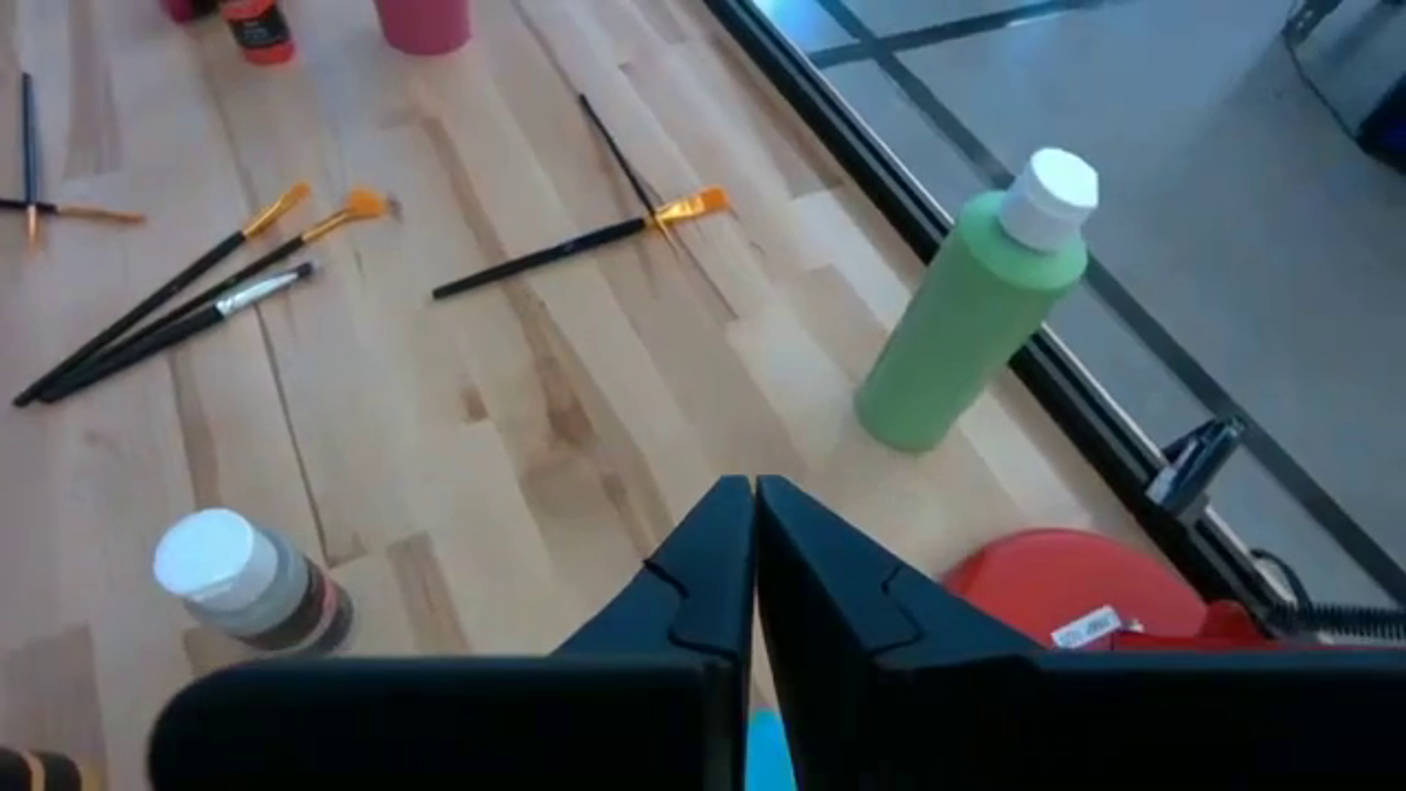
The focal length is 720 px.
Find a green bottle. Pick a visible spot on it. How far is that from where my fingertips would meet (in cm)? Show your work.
Where the fingertips would meet: at (769, 512), depth: about 10.9 cm
Green bottle: at (1013, 255), depth: about 25.8 cm
Forward = object depth - fingertip depth = 25.8 - 10.9 = 14.9 cm
Right of the fingertips: about 10.3 cm
Down from the fingertips: about -6.7 cm
Total distance = sqrt(forward^2 + right^2 + down^2) = sqrt(14.9^2 + 10.3^2 + (-6.7)^2) = 19.3 cm
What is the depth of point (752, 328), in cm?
39.9
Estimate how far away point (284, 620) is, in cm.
23.5
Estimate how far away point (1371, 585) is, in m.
1.290
